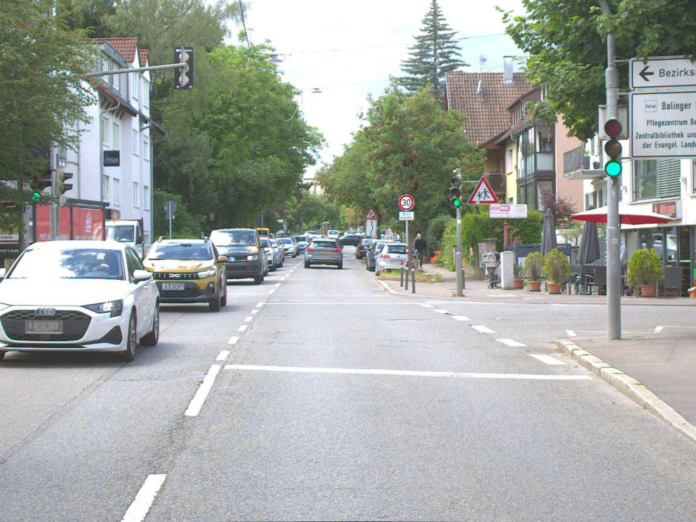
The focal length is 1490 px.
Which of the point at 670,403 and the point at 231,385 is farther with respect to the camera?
the point at 231,385

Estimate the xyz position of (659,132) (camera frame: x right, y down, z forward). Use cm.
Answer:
(434, -177, 2081)

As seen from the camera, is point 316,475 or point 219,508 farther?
point 316,475

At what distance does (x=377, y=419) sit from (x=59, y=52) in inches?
708

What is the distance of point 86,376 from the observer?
1614cm

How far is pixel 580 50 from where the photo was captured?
2193 centimetres

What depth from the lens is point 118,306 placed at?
57.3 feet

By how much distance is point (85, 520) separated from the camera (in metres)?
8.19

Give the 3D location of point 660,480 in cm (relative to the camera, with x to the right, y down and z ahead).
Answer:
(210, 146, 1003)

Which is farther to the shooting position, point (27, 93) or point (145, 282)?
point (27, 93)

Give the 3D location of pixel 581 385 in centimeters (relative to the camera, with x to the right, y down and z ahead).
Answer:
(255, 135, 1631)

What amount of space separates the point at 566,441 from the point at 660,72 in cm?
1017

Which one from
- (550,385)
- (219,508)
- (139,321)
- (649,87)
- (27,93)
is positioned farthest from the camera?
(27,93)

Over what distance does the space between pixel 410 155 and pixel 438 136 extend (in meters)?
1.29

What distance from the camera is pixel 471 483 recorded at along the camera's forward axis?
31.7 ft

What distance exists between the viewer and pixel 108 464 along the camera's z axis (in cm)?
1001

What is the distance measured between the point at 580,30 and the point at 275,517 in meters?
15.1

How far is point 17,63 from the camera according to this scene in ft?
90.2

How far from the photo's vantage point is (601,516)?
8760mm

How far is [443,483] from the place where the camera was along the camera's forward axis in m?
9.59

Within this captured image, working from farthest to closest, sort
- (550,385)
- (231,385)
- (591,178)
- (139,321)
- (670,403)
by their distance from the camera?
(591,178)
(139,321)
(550,385)
(231,385)
(670,403)

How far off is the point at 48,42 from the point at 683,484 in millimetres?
21686

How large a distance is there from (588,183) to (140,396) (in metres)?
56.1
